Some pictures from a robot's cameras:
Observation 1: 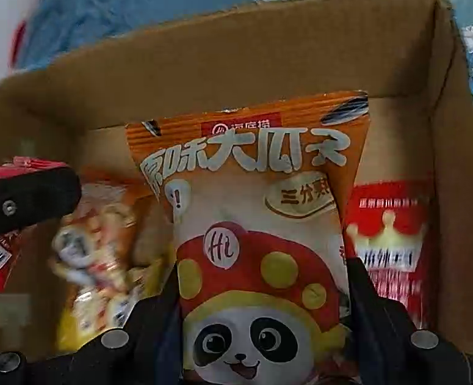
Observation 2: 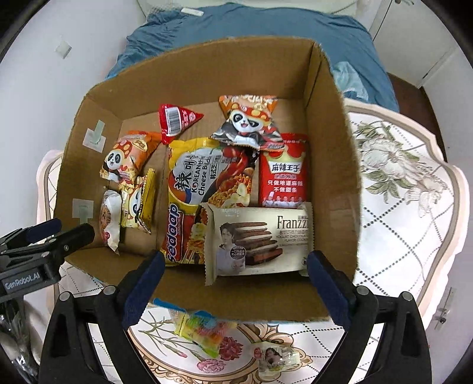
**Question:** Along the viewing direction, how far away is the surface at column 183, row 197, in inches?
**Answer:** 8.2

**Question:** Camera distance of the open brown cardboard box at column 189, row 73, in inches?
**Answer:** 7.3

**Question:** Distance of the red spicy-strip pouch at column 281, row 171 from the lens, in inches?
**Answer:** 8.3

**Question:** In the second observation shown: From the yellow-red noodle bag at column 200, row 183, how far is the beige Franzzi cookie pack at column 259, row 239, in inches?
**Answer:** 3.6

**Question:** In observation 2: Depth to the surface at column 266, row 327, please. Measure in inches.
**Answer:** 8.4

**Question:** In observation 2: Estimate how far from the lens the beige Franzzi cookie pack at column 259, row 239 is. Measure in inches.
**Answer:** 6.7

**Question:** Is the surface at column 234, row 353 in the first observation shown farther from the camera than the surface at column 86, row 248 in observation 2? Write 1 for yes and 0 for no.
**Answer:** 0

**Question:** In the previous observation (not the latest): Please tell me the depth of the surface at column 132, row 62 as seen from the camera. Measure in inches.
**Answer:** 9.3

